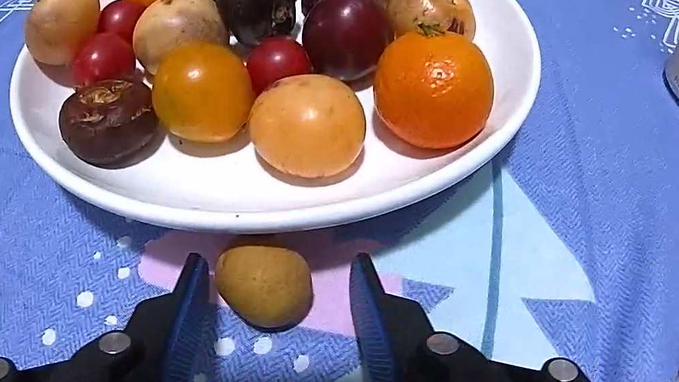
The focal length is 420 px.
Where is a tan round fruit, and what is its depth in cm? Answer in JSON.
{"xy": [306, 126], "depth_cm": 13.2}
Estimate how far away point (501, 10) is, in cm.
18.1
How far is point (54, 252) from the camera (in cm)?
14.5
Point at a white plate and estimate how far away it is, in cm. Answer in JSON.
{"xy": [204, 190], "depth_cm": 14.9}
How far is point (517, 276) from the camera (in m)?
0.124
